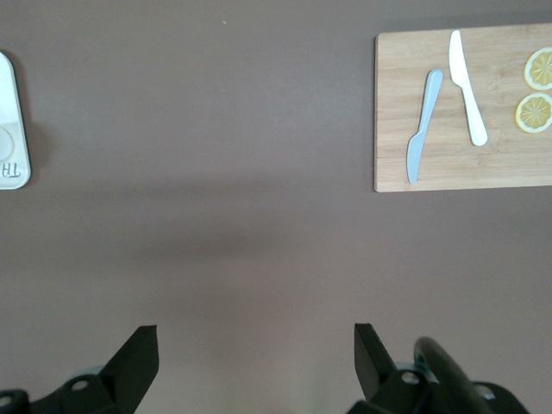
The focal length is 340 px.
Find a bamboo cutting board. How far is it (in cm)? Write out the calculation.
Pixel: (492, 164)
Edges: (459, 29), (466, 189)
Span in the image = sqrt((466 - 459)**2 + (189 - 29)**2) = 160 px
Real span ~ 24.0 cm
Distance from the camera = focal length * real span / span in the image = 340 * 24.0 / 160 = 51.0 cm
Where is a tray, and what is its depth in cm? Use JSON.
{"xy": [13, 95], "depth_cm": 52.4}
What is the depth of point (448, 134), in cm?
51.8
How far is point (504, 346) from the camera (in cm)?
60.3
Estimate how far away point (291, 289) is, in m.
0.589
